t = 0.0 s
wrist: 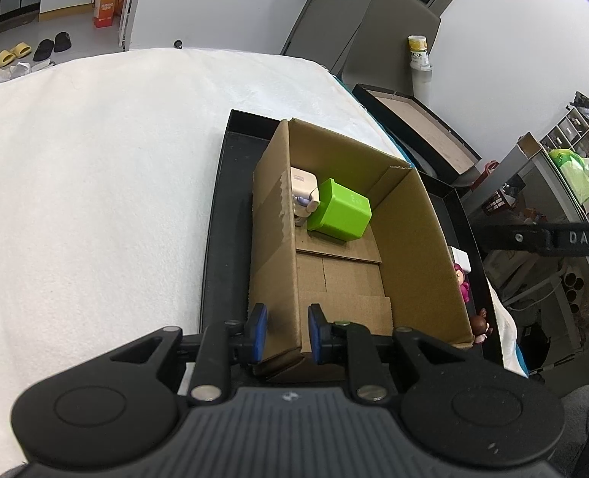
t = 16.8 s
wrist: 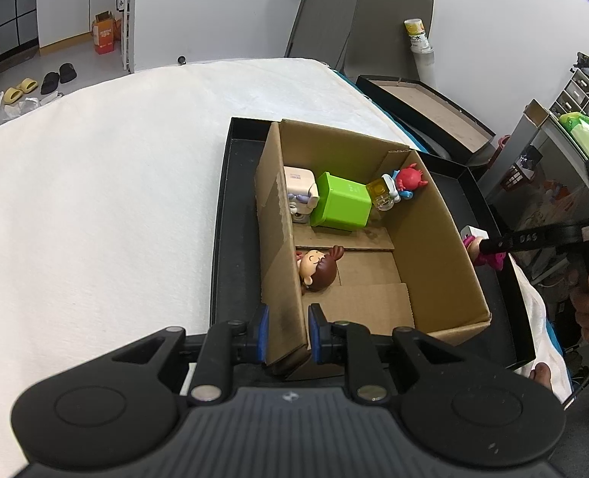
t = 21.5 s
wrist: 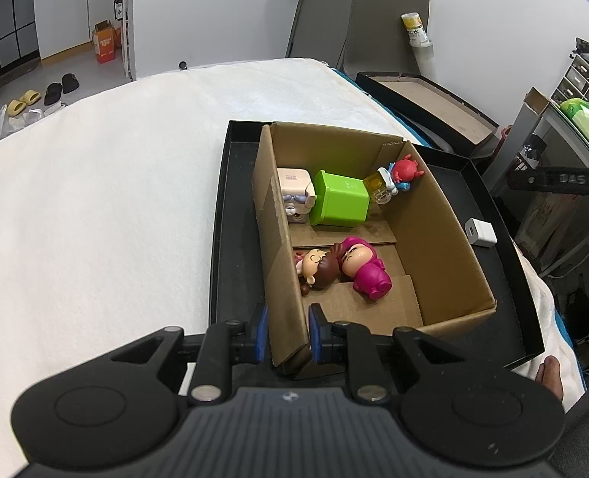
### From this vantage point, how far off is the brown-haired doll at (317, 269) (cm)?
Around 23.7 cm

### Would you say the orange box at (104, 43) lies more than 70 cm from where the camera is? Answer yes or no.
Yes

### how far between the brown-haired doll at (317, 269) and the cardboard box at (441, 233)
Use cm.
Around 12.0 cm

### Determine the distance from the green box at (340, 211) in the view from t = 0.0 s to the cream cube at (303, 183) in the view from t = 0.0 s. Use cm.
Around 4.4 cm

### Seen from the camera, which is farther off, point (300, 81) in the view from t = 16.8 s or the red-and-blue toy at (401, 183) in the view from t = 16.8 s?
Point (300, 81) in the view from t = 16.8 s

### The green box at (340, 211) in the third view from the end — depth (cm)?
Around 27.1 cm

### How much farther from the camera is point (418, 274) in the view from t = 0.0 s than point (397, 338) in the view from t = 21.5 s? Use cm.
17.8 cm

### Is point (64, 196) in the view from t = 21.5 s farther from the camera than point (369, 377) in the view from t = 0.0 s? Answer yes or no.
Yes

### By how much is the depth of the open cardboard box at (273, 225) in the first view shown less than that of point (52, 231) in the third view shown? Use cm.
5.2 cm

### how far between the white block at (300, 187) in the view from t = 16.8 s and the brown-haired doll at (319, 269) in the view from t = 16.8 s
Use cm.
Around 8.0 cm

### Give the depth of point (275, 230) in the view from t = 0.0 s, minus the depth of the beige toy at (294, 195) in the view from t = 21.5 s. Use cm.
-8.1 cm

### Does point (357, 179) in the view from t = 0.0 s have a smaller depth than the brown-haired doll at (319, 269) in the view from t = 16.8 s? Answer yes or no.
No

